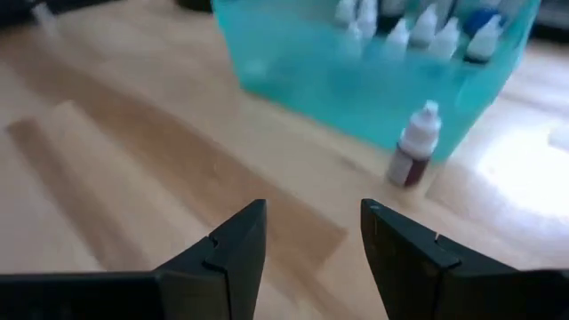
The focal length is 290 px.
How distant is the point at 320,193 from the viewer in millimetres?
162

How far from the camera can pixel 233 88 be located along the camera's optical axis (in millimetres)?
244

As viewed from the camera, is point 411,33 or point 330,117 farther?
point 411,33

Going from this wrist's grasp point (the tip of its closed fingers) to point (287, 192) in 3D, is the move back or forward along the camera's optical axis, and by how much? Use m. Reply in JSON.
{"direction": "forward", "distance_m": 0.054}

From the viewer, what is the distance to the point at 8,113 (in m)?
0.224

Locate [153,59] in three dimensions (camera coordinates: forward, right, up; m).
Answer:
(0.288, -0.137, 0.102)

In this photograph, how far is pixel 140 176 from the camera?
0.569ft

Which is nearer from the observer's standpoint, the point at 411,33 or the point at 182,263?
the point at 182,263

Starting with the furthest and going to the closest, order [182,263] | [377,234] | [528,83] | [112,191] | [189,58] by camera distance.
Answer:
[189,58]
[528,83]
[112,191]
[377,234]
[182,263]

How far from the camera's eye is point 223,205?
0.514 ft

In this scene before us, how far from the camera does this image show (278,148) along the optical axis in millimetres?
190

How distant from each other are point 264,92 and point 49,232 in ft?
0.532

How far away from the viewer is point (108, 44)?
1.041ft

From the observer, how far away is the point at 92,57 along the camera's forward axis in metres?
0.294

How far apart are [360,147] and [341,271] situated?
0.285 feet

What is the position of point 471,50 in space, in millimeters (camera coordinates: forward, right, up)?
(232, 148, 90)

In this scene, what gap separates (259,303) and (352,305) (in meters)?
0.039

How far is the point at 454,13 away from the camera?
28.1 cm

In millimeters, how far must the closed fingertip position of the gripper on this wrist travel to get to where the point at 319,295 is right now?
41

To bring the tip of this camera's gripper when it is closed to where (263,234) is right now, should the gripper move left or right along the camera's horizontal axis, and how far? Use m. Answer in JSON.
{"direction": "left", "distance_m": 0.019}

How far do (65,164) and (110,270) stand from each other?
0.303 ft

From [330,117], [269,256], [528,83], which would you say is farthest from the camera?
[528,83]

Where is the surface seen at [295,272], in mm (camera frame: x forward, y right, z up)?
(130, 3, -50)

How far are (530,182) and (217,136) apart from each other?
0.636 feet

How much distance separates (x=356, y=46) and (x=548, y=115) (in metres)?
0.162

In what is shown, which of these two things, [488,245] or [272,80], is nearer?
[488,245]

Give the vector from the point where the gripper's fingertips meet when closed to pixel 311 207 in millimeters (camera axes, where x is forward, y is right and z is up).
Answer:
(46, 1, -7)
